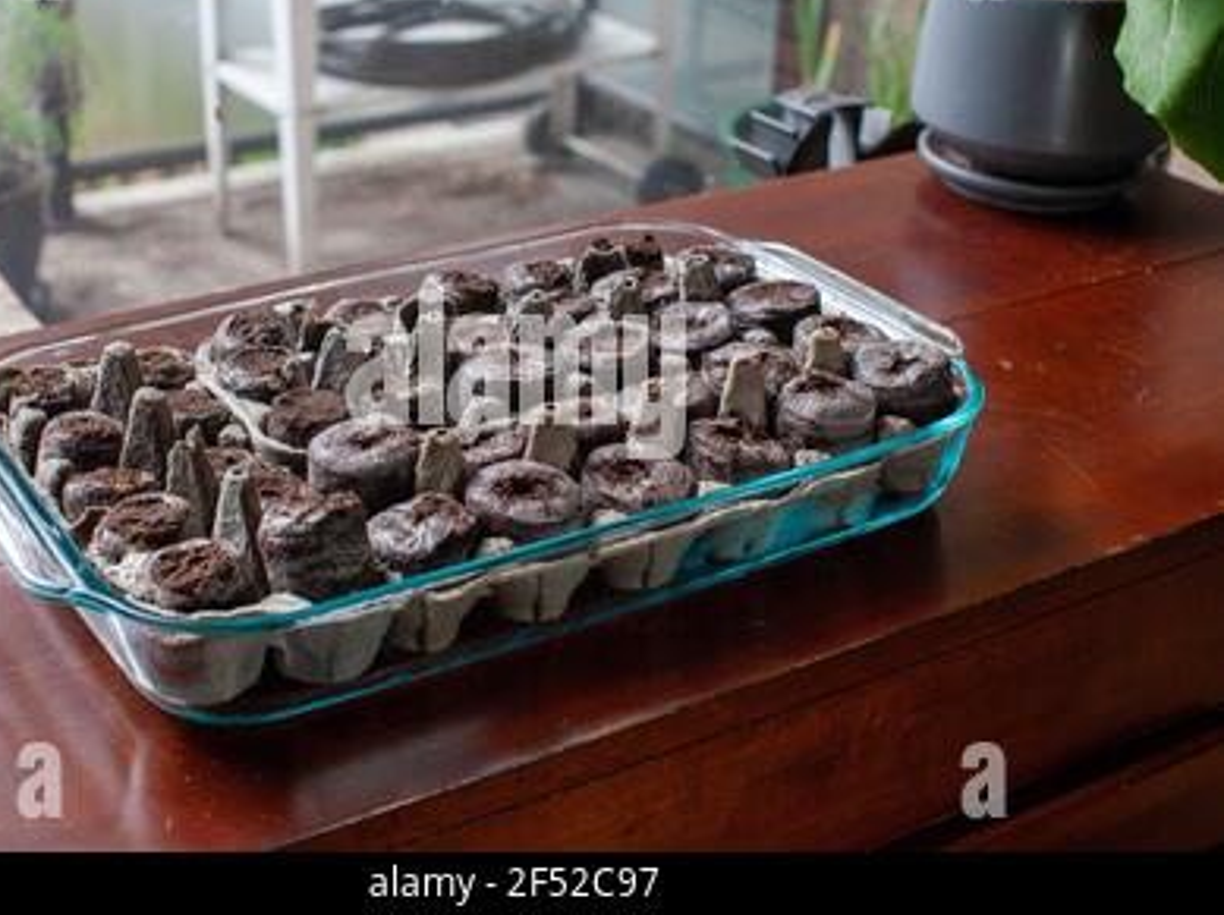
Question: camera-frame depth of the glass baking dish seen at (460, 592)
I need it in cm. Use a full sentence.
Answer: Measured from the camera, the glass baking dish seen at (460, 592) is 94.9 cm away.

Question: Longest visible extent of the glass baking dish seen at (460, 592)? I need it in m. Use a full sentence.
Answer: The estimated length of the glass baking dish seen at (460, 592) is 0.342 m.

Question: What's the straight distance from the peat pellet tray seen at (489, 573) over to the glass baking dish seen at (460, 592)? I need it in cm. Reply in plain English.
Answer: Straight-line distance, the peat pellet tray seen at (489, 573) to the glass baking dish seen at (460, 592): 1.3 cm.

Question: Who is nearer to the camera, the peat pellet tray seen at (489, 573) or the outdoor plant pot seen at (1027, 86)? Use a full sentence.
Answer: For the peat pellet tray seen at (489, 573) versus the outdoor plant pot seen at (1027, 86), closer to the camera is the peat pellet tray.

